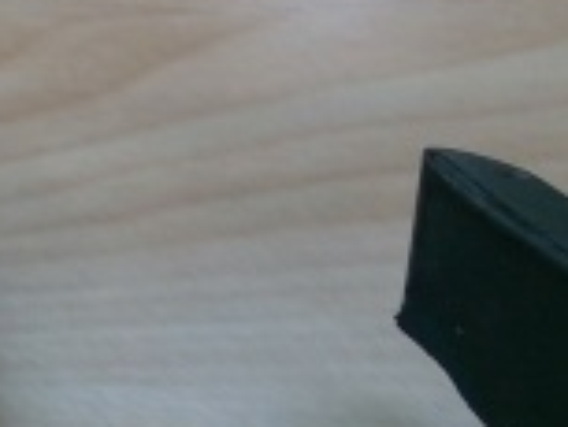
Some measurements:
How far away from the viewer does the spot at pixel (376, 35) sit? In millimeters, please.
179

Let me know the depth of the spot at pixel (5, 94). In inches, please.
6.7

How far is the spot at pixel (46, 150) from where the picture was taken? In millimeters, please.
163

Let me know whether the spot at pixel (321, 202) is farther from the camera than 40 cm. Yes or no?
no

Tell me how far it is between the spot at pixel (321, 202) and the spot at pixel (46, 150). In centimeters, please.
5.7

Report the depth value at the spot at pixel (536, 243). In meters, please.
0.084

